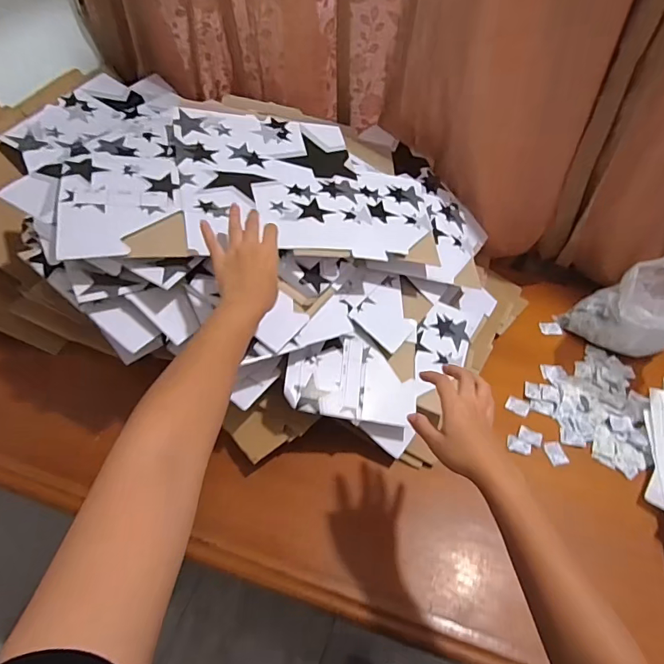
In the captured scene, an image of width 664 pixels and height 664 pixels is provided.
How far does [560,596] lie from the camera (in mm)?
342

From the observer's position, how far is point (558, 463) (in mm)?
684

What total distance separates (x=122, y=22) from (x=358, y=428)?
2.970 ft

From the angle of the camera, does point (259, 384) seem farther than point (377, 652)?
No

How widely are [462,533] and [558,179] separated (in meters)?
0.64

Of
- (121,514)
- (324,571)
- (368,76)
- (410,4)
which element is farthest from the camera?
(368,76)

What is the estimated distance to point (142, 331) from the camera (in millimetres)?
599

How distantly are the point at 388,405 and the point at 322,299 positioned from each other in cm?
18.7

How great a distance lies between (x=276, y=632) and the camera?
1174mm

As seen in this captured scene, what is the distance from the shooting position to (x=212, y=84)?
99.6cm

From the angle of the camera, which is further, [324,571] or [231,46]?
[231,46]

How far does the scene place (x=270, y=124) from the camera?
0.81 metres

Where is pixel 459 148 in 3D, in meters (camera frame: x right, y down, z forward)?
(0.239, -0.331, 0.854)

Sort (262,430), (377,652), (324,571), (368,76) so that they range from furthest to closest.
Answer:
(377,652) > (368,76) > (262,430) > (324,571)

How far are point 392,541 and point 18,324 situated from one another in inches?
29.35

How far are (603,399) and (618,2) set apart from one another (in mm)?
578

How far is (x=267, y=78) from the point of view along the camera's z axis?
929mm

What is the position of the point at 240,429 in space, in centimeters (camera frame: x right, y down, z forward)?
(-13.9, 15.5, 67.4)

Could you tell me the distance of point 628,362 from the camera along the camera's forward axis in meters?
0.81

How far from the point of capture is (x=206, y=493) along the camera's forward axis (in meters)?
0.64

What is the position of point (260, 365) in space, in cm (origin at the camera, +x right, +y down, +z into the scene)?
(-10.1, 5.3, 64.4)

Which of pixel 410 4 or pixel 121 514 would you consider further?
pixel 410 4

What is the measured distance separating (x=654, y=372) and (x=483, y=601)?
55.7 cm
